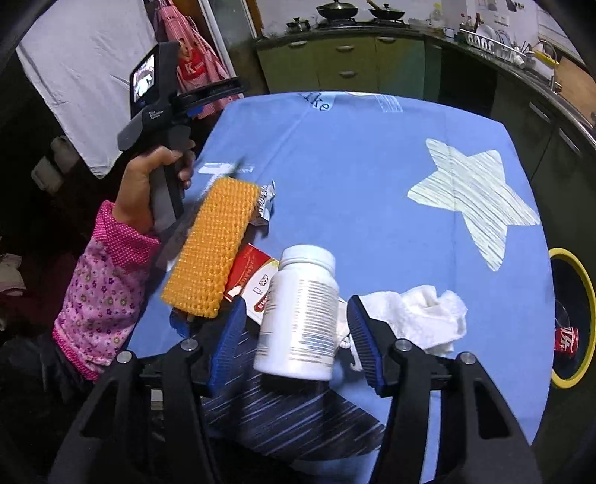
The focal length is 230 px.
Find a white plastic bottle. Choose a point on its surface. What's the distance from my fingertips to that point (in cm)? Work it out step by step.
Where the fingertips would meet: at (297, 307), depth: about 12.9 cm
White plastic bottle: at (300, 317), depth: about 12.6 cm
Forward = object depth - fingertip depth = 12.6 - 12.9 = -0.3 cm
Right of the fingertips: about 0.2 cm
Down from the fingertips: about 0.5 cm
Straight-line distance = sqrt(forward^2 + right^2 + down^2) = sqrt((-0.3)^2 + 0.2^2 + 0.5^2) = 0.6 cm
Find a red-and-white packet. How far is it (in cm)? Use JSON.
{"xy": [249, 277], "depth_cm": 19.2}
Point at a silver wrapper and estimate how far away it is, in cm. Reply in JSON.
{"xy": [265, 203], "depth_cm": 24.6}
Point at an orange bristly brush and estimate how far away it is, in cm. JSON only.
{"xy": [214, 245], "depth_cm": 19.9}
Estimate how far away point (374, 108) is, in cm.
35.7
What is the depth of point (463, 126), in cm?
28.8
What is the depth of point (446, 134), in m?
0.293
